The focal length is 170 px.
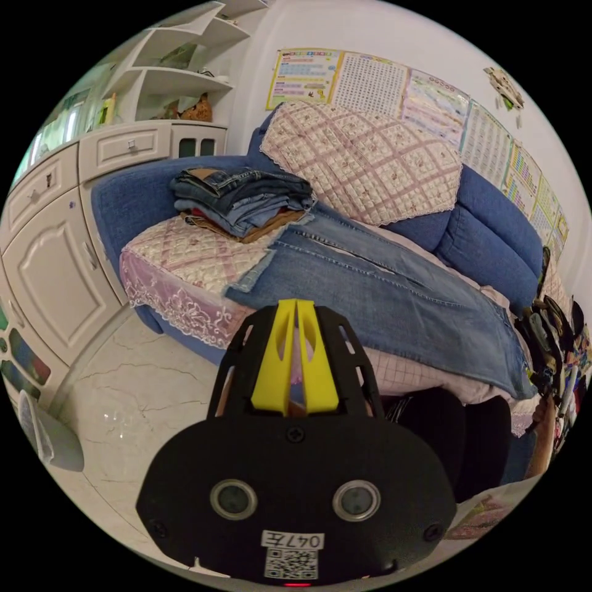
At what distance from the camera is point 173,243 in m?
0.513

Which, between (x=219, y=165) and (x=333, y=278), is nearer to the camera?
(x=333, y=278)

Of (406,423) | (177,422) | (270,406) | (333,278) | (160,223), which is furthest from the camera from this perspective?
(177,422)

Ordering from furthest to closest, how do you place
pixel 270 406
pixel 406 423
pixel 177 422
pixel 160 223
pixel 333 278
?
pixel 177 422 → pixel 160 223 → pixel 333 278 → pixel 406 423 → pixel 270 406

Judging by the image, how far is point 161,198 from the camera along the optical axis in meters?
0.545

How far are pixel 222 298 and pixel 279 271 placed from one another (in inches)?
6.66

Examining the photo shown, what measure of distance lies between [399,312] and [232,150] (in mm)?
1921

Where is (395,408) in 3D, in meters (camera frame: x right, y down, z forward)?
(0.251, 0.280, 0.357)

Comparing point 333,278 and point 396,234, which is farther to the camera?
point 396,234

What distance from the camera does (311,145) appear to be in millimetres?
801

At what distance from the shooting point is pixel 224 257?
0.505 metres

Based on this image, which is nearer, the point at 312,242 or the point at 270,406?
the point at 270,406

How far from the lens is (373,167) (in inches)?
29.70

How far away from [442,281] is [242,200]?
972 mm

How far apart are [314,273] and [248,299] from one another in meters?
0.205

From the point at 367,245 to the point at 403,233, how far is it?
39.4 centimetres

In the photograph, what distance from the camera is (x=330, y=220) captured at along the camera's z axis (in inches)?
33.58

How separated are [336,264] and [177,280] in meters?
0.490

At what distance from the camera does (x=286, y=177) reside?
0.683 m

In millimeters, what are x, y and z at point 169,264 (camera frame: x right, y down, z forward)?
(-406, -112, 452)

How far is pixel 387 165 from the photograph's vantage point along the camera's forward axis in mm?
728

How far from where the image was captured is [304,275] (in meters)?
0.480

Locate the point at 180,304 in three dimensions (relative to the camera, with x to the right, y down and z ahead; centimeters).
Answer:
(-32.7, 1.1, 41.4)
